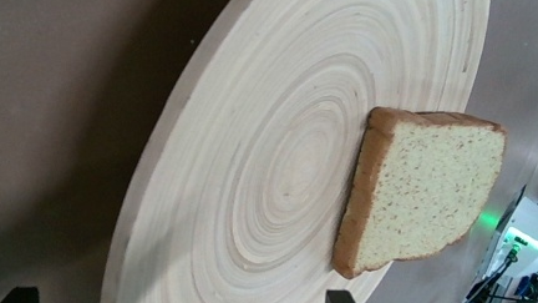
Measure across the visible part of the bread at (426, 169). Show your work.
Actual size ≈ 10.7 cm
Edges: (402, 259), (442, 113)
Apparent size = √((442 - 402)² + (259 - 113)²) = 151 px
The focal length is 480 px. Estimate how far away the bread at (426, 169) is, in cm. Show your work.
Depth = focal length · actual size / apparent size = 480 · 10.7 / 151 = 34.0 cm
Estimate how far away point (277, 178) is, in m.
0.25
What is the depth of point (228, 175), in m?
0.21
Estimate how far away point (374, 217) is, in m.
0.31
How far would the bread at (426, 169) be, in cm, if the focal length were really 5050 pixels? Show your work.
Depth = focal length · actual size / apparent size = 5050 · 10.7 / 151 = 357.8 cm
